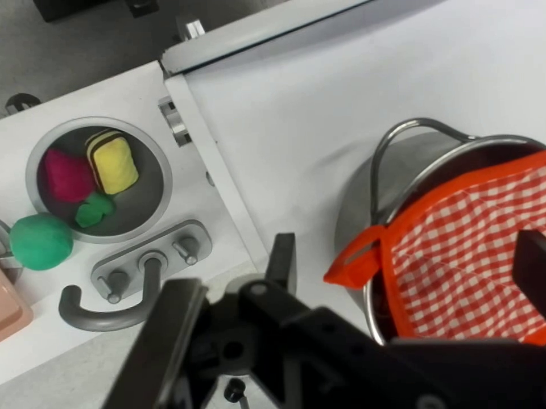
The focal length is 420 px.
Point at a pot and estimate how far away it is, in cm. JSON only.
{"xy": [443, 154], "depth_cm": 18.1}
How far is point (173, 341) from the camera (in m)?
0.09
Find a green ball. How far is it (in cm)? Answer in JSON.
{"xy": [41, 236], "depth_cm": 48.4}
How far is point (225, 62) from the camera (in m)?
0.18
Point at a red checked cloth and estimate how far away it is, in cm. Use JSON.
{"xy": [440, 253], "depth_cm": 18.8}
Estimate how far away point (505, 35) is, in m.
0.23
